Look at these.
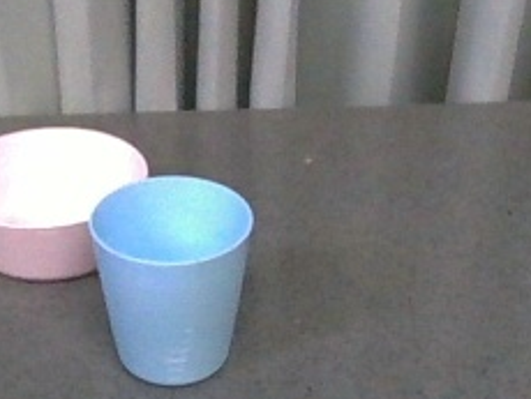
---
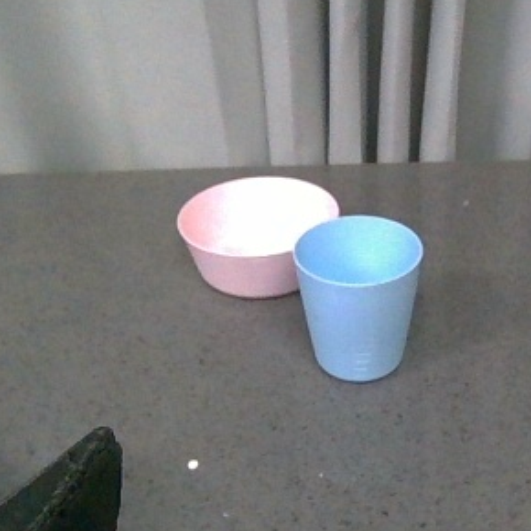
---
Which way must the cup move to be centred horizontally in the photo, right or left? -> Left
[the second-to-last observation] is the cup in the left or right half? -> Left
